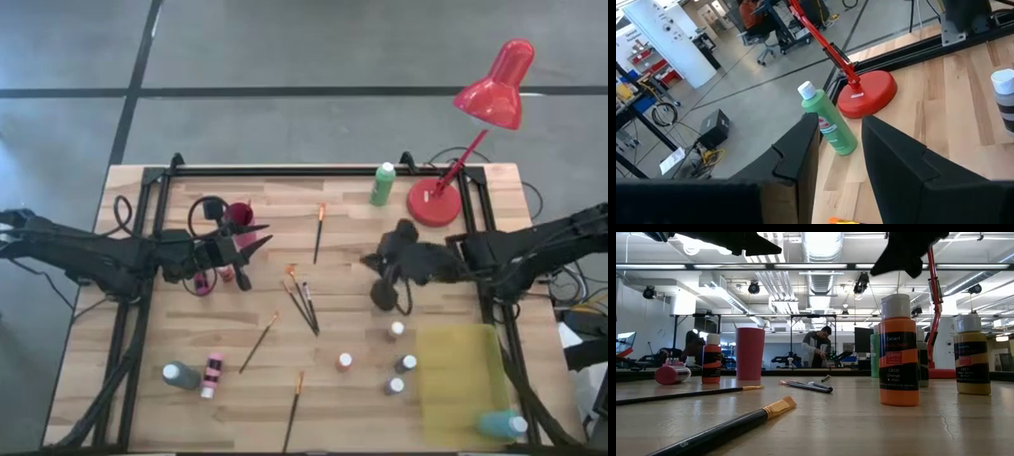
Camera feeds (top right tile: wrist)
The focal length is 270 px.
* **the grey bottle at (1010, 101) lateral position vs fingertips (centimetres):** 23.5 right
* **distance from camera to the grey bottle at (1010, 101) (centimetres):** 33.4
